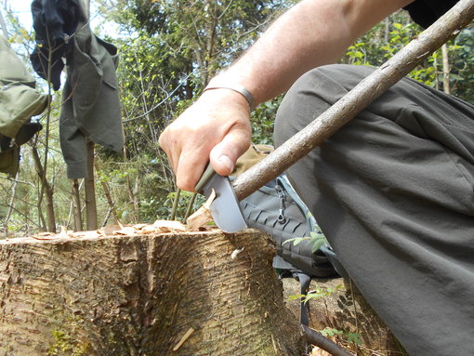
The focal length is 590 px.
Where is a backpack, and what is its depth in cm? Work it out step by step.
Position in the image: (287, 230)
Edges: (246, 153), (308, 323)
Size in the image = sqrt((308 - 246)**2 + (323 - 153)**2) = 181 px
Physical size ~ 37.4 cm
Distance = focal length * physical size / size in the image = 590 * 37.4 / 181 = 121.9 cm
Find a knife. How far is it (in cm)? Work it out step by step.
Position in the image: (221, 201)
Edges: (205, 168), (237, 230)
Size in the image = sqrt((237 - 205)**2 + (230 - 168)**2) = 70 px
Physical size ~ 8.3 cm
Distance = focal length * physical size / size in the image = 590 * 8.3 / 70 = 70.0 cm
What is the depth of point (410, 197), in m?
0.713
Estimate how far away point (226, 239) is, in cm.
70.7
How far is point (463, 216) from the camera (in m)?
0.700
